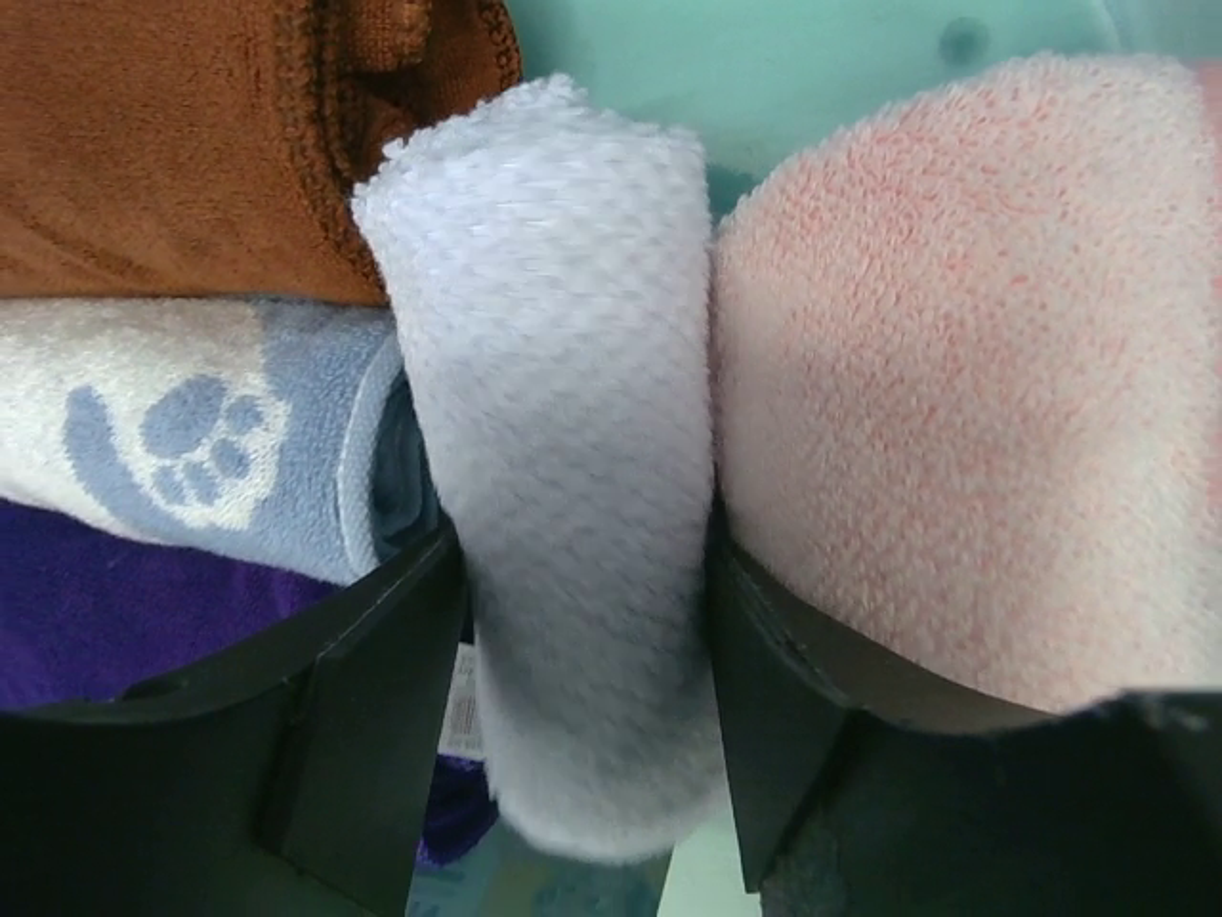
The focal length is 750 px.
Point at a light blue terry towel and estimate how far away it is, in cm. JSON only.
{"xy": [235, 428], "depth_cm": 14.9}
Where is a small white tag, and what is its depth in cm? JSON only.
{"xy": [461, 734], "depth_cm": 15.5}
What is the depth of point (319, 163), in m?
0.127
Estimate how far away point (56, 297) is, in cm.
17.3
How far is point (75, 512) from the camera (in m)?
0.172
